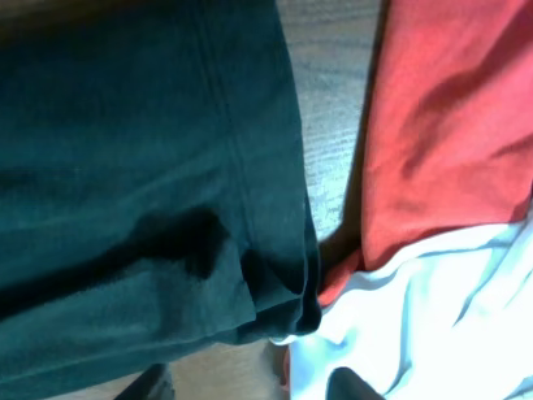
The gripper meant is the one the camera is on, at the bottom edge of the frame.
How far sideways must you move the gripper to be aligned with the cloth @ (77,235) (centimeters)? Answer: Left by 6.8 cm.
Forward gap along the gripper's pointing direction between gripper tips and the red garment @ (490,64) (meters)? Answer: About 0.093 m.
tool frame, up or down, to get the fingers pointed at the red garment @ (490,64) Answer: Up.
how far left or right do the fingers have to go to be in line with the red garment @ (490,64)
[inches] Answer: Right by 3.5 in.
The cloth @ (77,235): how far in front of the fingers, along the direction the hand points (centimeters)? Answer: About 7.9 cm.
